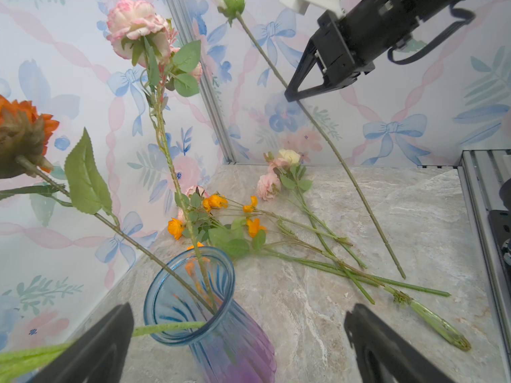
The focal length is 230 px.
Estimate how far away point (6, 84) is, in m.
0.43
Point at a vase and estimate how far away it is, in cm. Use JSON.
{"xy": [230, 345], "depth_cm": 25.7}
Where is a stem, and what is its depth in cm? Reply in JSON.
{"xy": [22, 160], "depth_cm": 23.0}
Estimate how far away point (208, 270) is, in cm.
27.3
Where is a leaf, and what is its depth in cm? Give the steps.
Position in the image: (89, 189)
Opposite edges: (68, 180), (97, 170)
Apparent size = sqrt((97 - 68)^2 + (180 - 170)^2) = 31 px
Actual size: about 3.3 cm
Distance = focal length * actual size / apparent size = 230 * 3.3 / 31 = 24.5 cm
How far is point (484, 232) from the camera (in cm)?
40.2
